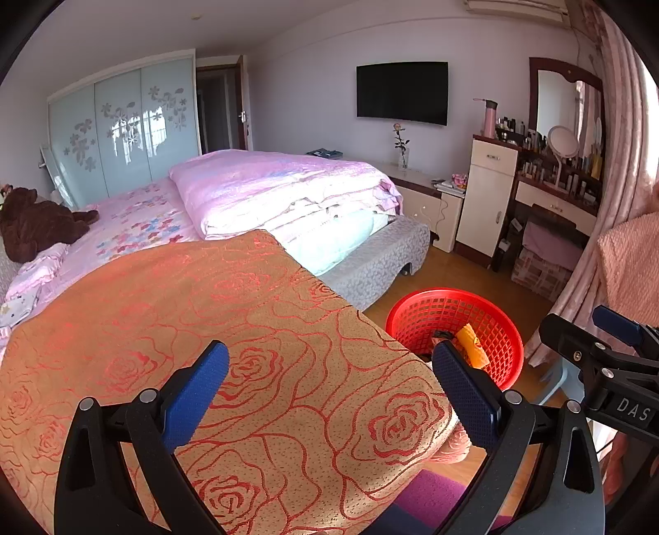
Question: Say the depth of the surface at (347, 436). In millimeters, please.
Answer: 164 mm.

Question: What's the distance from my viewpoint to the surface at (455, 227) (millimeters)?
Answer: 1471 mm.

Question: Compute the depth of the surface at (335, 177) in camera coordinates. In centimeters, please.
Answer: 90.3 cm.

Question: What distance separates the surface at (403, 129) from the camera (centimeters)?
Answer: 167.6 cm.

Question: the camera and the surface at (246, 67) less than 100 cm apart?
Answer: No.

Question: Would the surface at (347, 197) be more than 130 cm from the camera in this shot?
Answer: No.

